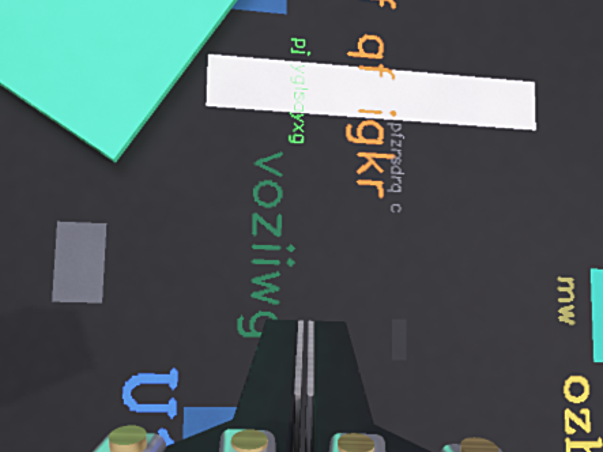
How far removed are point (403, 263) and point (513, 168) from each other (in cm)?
5.5

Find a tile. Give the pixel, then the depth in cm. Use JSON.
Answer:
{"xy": [70, 6], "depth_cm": 20.9}

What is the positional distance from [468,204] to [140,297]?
0.118 m

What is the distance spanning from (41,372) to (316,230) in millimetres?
99

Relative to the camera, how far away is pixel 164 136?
21.2cm

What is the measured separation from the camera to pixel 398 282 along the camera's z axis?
0.218 metres

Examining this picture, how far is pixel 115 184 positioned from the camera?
207mm

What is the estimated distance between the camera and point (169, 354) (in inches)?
7.95

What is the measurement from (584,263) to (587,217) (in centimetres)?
1.7

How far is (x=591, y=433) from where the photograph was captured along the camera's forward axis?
0.729 ft

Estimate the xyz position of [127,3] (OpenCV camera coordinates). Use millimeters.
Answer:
(-58, -73, 212)

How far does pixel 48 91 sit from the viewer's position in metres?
0.203

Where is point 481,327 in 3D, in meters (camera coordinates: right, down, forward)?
(0.063, 0.035, 0.221)

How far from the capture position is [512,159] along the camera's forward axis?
0.764ft

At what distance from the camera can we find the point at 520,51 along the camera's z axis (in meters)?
0.240
